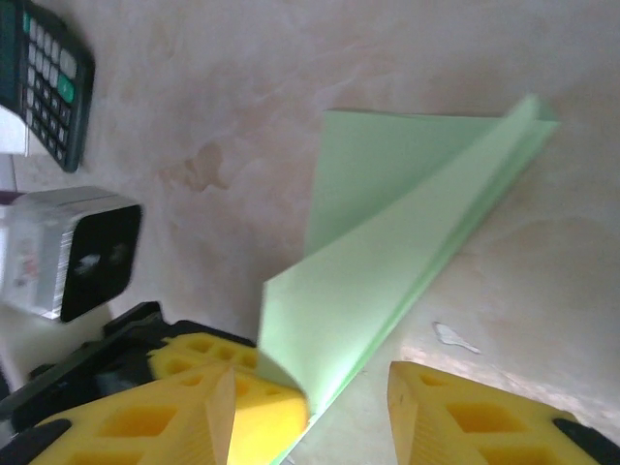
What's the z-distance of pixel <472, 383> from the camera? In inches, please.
3.0 inches

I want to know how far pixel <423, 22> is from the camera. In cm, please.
12.6 centimeters

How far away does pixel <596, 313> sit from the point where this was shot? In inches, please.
4.1 inches

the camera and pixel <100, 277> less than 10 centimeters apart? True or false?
False

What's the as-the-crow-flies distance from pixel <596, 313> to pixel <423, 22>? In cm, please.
10.4 centimeters

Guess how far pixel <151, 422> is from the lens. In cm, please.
7.2 centimeters

